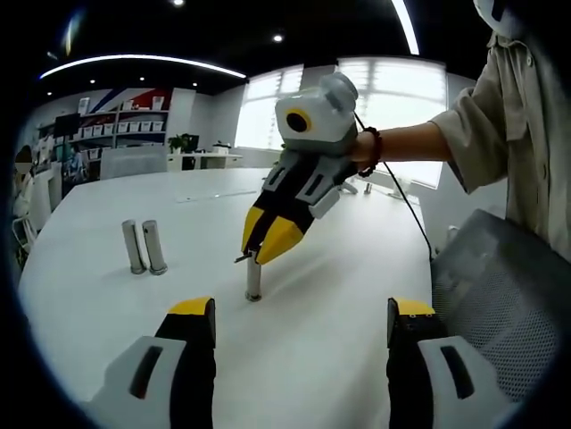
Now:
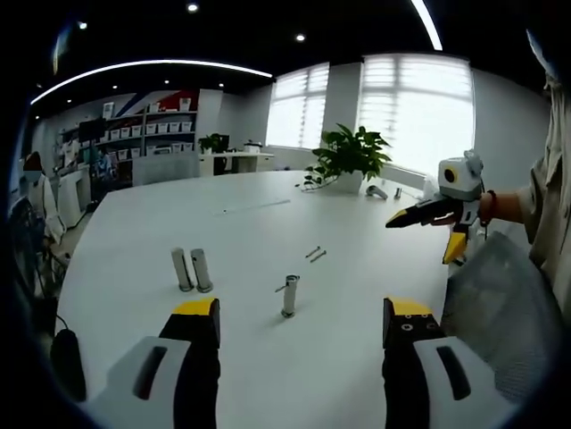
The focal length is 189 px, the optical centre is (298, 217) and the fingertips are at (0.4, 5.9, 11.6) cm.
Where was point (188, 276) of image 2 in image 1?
[141, 258]
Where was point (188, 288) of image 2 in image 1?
[140, 270]
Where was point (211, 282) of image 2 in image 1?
[165, 264]
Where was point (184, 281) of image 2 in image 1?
[136, 263]
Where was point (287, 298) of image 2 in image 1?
[251, 282]
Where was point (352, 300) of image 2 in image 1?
[328, 286]
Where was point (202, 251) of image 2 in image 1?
[155, 223]
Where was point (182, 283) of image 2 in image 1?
[134, 265]
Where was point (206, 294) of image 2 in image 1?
[160, 277]
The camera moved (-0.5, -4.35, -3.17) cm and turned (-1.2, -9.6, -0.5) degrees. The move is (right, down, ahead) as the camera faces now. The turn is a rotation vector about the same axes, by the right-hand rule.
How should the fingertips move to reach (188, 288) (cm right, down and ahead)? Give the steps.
Match in image 1: (140, 270)
Lens distortion: noticeable, but triangulation still works here
Corrected for the turn = (140, 270) rotated by (1.2, 9.6, 0.5) degrees = (188, 259)
Disparity in y = 259 - 288 = -29 px
Pixels from centre = 259 - 217 = 42 px
Depth = (focal length · move down - pixels from centre · move ahead) / disparity = (189 · (-4.35) - 42 · (-3.17)) / (-29) = (-822.15 - (-133.14)) / (-29) = -689.01 / (-29) = 23.8 cm
Right of the camera ≈ -16.7 cm
Down from the camera ≈ 10.7 cm
From the fingertips = (right, down, depth) - fingertips = (-16.7, 10.7, 23.8) - (0.4, 5.9, 11.6) = (-17.1, 4.8, 12.2) cm
Between the fingers? no
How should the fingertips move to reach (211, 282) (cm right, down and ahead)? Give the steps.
Match in image 1: (165, 264)
Lens distortion: noticeable, but triangulation still works here
Corrected for the turn = (165, 264) rotated by (1.2, 9.6, 0.5) degrees = (208, 255)
Disparity in y = 255 - 282 = -27 px
Pixels from centre = 255 - 217 = 38 px
Depth = (focal length · move down - pixels from centre · move ahead) / disparity = (189 · (-4.35) - 38 · (-3.17)) / (-27) = (-822.15 - (-120.46)) / (-27) = -701.69 / (-27) = 26.0 cm
Right of the camera ≈ -13.6 cm
Down from the camera ≈ 10.1 cm
From the fingertips = (right, down, depth) - fingertips = (-13.6, 10.1, 26.0) - (0.4, 5.9, 11.6) = (-14.0, 4.2, 14.4) cm
Between the fingers? no
